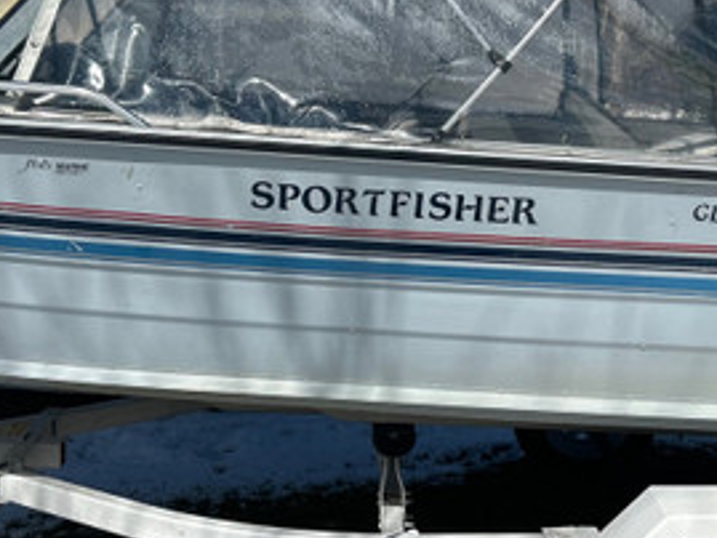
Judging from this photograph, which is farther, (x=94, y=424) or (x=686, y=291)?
(x=94, y=424)

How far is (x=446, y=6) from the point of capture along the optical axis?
3557mm

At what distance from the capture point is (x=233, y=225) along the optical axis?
3409 mm

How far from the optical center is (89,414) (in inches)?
169

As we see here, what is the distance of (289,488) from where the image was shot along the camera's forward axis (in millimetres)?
5654

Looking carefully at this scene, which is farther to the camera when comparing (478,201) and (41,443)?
(41,443)

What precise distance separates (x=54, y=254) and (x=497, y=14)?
1.48 metres

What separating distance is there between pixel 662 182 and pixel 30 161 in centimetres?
178

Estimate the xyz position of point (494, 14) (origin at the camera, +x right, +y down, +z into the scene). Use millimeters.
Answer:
(410, -766, 3554)

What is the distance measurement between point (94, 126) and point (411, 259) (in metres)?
0.96

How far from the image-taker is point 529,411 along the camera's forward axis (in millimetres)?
3584

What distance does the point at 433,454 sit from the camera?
617 cm

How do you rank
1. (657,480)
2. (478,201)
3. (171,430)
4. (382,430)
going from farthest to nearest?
(171,430), (657,480), (382,430), (478,201)

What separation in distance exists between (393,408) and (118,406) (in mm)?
1201

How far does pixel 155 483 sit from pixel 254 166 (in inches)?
107

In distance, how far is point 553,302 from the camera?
344 centimetres

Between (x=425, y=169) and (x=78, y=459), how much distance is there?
322cm

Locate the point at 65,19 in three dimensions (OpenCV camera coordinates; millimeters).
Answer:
(-898, -766, 3680)

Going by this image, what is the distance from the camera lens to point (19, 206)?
3.46m

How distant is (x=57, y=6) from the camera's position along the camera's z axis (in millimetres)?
3691

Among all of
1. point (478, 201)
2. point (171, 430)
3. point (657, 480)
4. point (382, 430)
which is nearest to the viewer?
point (478, 201)

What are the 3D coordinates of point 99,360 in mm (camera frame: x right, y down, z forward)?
(-770, 272, 3636)
